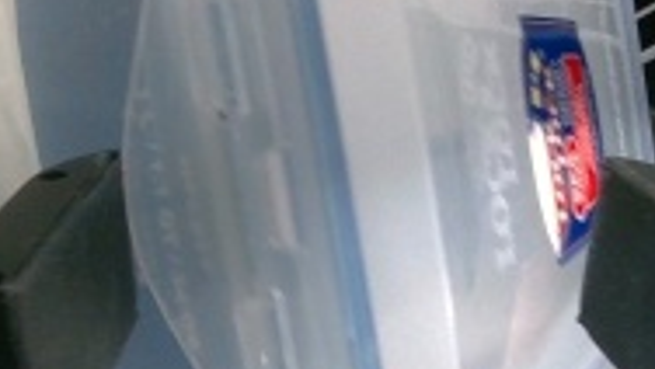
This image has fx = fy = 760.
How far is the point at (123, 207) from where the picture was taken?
about 9.7 cm
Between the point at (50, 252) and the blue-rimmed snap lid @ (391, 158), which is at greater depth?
the blue-rimmed snap lid @ (391, 158)
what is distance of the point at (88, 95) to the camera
about 11.2 cm
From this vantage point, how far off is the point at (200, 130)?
about 9.0 cm
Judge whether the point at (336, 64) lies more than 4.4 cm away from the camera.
yes
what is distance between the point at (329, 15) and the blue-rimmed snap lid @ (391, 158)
about 2.1 cm
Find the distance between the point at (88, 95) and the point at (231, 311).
about 4.3 cm
